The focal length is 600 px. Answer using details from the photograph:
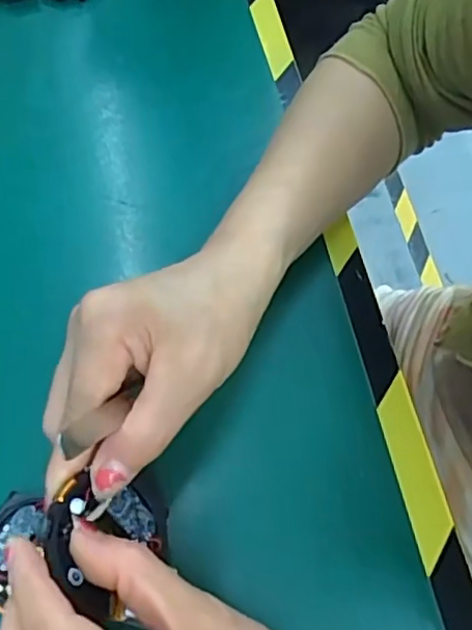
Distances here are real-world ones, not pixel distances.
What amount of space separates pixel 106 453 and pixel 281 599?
5.25 inches

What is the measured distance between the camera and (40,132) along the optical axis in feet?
1.209

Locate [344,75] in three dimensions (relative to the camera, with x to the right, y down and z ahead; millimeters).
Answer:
(59, -132, 331)

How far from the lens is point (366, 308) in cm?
34.2

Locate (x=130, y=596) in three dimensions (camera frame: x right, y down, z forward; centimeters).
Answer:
(-3.5, 9.2, 19.9)

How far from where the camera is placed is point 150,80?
0.395m

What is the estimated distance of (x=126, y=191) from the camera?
35.5 cm

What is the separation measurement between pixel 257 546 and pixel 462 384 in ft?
0.638

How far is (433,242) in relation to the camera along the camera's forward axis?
1.231 m

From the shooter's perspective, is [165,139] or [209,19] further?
[209,19]

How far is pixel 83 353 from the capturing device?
0.216 metres

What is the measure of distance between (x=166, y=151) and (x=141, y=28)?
11.7cm

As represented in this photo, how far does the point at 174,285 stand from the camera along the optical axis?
235 millimetres

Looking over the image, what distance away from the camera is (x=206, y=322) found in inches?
9.03

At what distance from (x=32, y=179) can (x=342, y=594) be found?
284 millimetres

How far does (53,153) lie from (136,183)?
0.198 feet

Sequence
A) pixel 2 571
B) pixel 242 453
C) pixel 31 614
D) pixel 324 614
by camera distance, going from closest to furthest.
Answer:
1. pixel 31 614
2. pixel 2 571
3. pixel 324 614
4. pixel 242 453

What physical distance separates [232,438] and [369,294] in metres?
0.110

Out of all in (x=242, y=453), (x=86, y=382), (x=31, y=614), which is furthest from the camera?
(x=242, y=453)

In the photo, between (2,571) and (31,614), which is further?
(2,571)

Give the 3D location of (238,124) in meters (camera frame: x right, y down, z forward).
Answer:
(0.000, -0.127, 0.391)

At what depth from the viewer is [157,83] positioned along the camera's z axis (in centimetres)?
39.6

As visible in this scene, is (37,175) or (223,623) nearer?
(223,623)
